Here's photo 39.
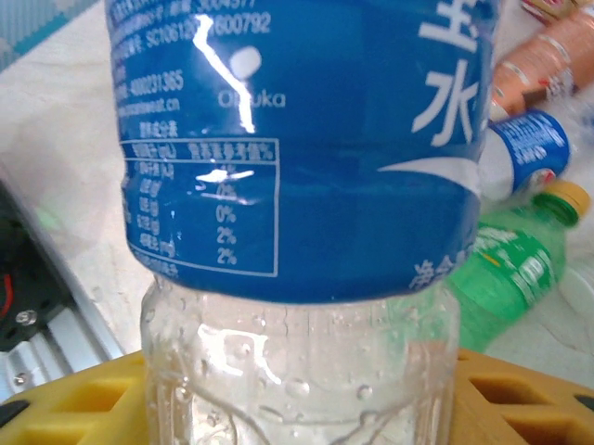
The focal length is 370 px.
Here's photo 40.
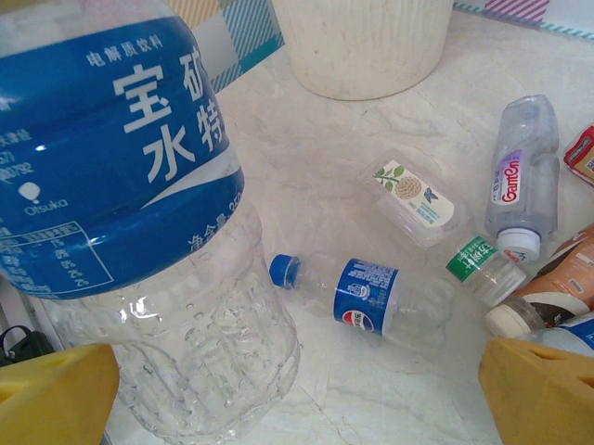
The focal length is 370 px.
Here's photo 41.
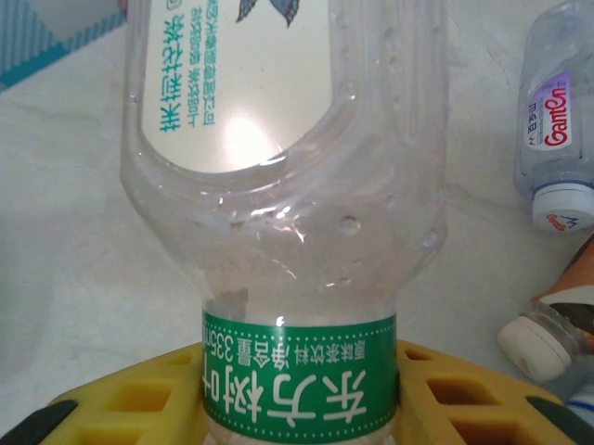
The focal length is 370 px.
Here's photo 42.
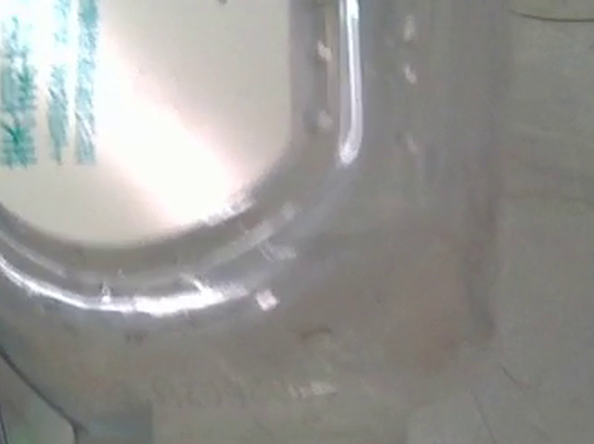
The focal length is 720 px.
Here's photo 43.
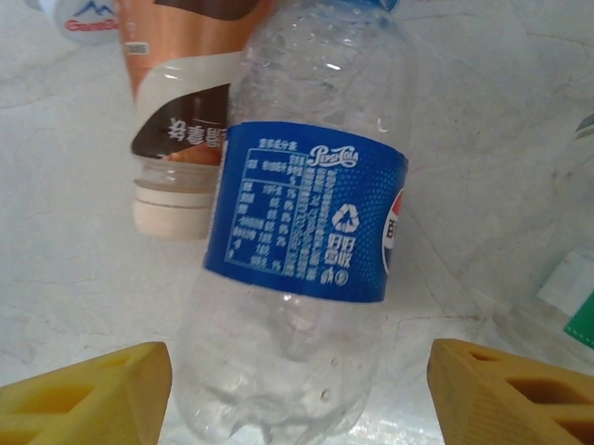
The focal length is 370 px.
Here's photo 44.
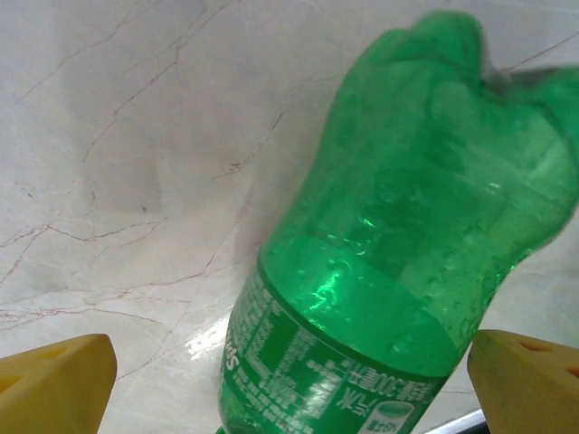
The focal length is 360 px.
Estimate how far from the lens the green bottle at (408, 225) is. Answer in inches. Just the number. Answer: 3.3
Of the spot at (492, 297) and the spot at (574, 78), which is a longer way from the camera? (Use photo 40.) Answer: spot at (574, 78)
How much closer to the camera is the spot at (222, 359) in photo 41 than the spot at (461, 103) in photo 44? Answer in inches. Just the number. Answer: 1.1
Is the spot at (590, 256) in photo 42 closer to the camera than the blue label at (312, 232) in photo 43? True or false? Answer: False
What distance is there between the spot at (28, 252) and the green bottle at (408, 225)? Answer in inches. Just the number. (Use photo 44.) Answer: 5.7
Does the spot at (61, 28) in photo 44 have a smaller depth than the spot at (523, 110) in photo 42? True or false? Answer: True
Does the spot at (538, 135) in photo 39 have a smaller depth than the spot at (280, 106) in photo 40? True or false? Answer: True
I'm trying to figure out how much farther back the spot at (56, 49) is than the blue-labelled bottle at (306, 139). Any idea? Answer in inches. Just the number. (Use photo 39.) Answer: 16.6
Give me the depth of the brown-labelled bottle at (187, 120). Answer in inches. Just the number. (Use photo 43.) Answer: 4.7
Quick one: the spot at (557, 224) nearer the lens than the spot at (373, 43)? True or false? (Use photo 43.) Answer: False
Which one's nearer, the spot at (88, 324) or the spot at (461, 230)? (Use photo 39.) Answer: spot at (461, 230)
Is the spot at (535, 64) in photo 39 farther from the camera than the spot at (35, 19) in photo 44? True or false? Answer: True
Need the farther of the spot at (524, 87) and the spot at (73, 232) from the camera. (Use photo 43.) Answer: spot at (73, 232)
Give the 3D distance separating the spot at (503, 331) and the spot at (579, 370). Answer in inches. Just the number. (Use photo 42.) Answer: 1.6
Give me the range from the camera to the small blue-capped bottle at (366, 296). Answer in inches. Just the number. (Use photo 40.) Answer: 11.2
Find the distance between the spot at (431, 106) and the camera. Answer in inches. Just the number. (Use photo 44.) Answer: 3.7
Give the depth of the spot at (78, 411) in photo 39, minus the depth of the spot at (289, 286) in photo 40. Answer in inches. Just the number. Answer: -10.6
